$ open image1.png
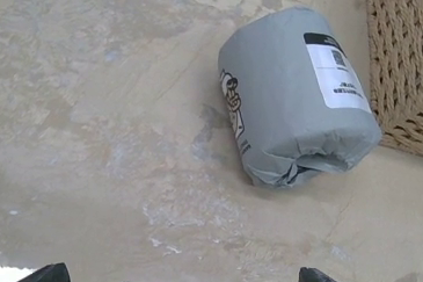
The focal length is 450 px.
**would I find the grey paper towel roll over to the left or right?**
Right.

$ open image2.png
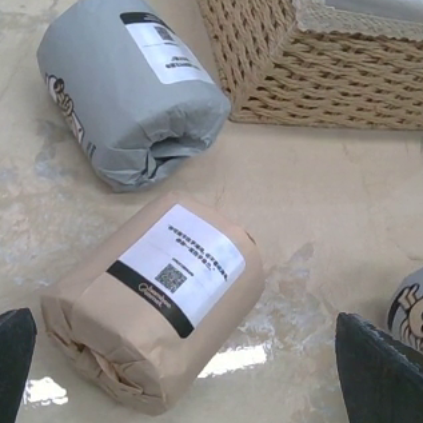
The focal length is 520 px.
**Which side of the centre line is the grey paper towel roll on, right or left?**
Left.

